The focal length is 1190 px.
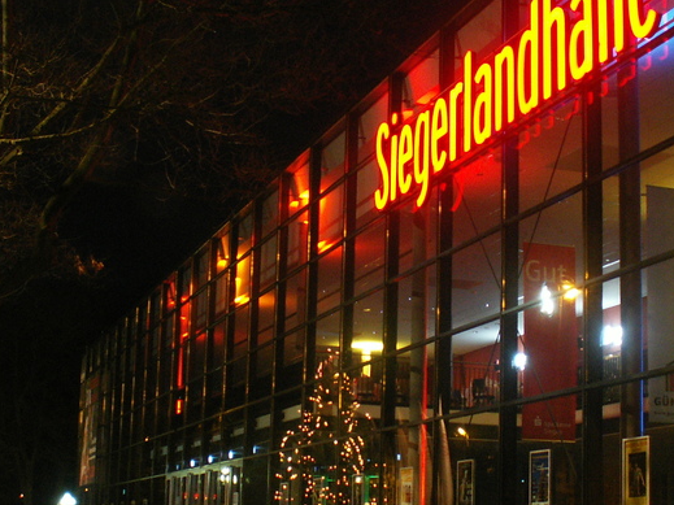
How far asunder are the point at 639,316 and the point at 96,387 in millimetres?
41384

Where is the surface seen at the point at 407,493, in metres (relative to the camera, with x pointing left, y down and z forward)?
(-1.28, 4.40, 21.44)

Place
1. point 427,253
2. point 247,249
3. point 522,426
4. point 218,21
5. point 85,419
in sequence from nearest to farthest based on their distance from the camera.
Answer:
point 218,21
point 522,426
point 427,253
point 247,249
point 85,419

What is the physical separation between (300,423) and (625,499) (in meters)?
12.3

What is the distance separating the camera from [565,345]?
58.2 ft

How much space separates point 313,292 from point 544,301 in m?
9.85

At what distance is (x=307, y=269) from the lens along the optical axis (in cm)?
2792

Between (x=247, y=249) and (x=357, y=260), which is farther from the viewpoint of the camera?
(x=247, y=249)

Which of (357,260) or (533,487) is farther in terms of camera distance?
(357,260)

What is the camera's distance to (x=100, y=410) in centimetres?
5267

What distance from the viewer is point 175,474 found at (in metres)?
37.9

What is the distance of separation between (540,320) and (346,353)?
7440 millimetres

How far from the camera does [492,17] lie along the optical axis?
2066 cm

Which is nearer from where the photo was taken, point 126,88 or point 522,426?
point 126,88

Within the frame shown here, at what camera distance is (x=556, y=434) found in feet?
57.5

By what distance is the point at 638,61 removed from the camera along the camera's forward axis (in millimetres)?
16393

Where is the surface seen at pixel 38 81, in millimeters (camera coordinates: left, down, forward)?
(3813, -2183, 15364)

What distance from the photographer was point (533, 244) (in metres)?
18.7

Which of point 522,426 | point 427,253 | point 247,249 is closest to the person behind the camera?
point 522,426

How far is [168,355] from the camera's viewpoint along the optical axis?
4081 cm

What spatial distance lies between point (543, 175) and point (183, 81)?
23.3 feet

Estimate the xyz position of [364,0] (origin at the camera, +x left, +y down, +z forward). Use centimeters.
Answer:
(-33, -306, 1462)

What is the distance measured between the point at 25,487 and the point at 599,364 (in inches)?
2056
